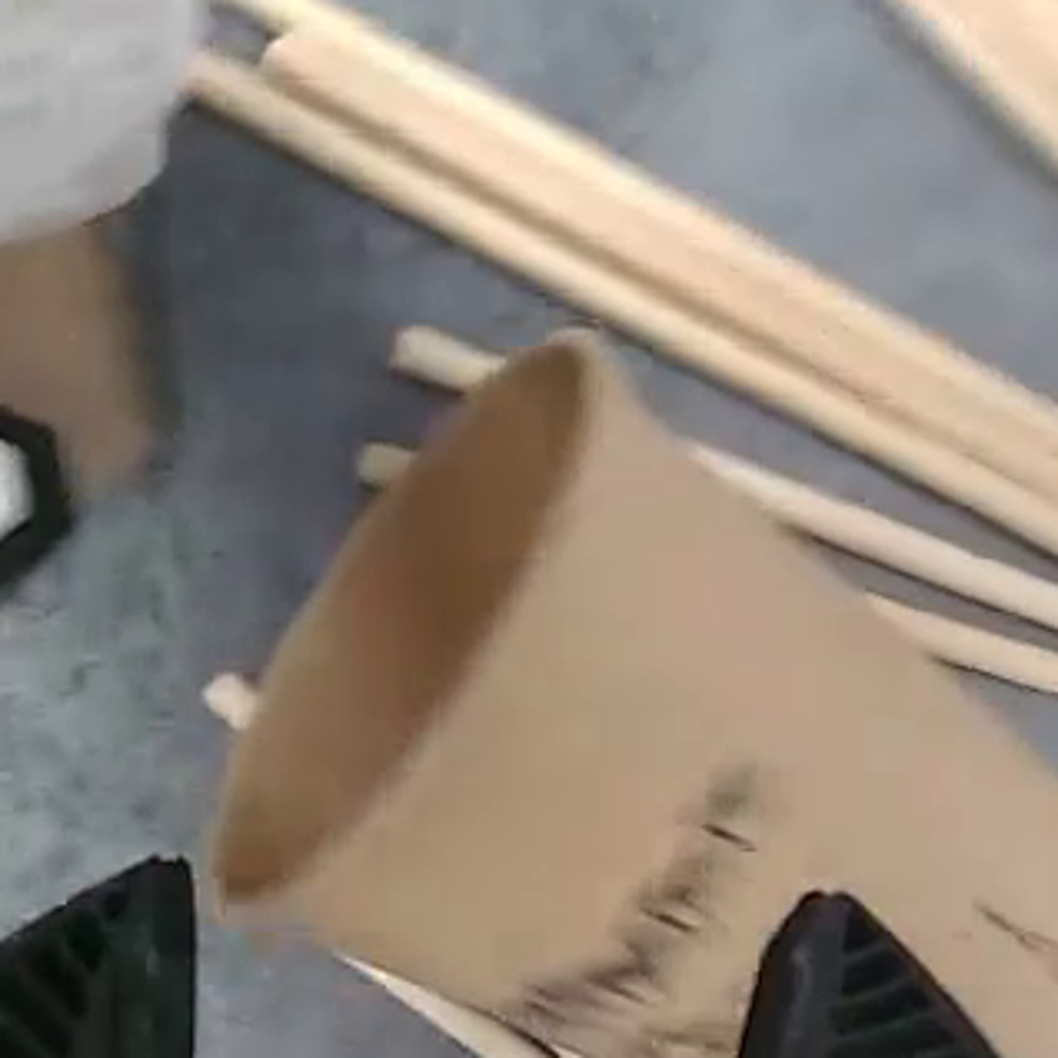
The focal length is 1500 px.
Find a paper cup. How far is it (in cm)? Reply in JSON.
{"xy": [680, 770], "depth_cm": 14.0}
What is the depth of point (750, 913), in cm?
14.5
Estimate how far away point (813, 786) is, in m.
0.146
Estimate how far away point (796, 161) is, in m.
0.202
